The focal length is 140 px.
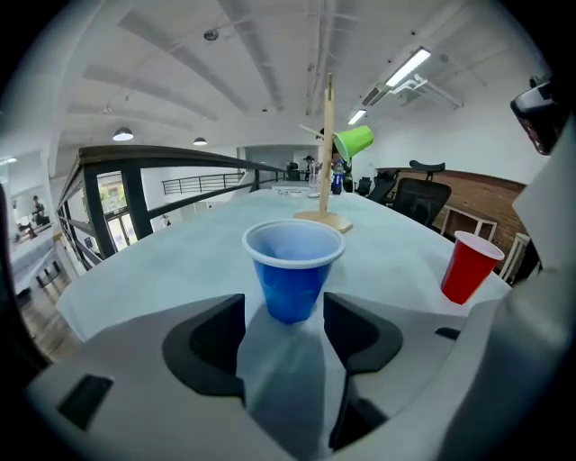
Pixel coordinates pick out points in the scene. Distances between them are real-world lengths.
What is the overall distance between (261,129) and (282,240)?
6.321m

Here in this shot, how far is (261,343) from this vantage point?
0.291 feet

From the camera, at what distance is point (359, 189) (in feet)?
16.794

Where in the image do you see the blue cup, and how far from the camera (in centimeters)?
(292, 271), 7.7 centimeters

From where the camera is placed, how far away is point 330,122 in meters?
0.274

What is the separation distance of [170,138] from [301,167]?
621.8cm

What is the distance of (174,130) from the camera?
430.2cm

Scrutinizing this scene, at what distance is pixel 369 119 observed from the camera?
383.9cm

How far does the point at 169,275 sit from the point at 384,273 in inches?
11.90

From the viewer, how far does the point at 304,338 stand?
0.307 ft

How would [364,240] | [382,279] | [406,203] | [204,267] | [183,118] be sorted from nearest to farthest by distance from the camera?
[382,279] → [204,267] → [364,240] → [406,203] → [183,118]

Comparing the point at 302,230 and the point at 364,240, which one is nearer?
the point at 302,230

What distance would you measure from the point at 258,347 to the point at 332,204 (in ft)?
1.852

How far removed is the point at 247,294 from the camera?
13.7 centimetres

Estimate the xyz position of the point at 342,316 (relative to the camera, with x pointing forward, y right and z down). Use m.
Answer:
(0.065, 0.031, 0.050)

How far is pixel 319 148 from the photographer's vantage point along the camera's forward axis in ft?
16.488

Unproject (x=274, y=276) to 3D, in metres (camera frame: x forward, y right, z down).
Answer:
(0.083, -0.008, 0.032)

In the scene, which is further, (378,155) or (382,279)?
(378,155)
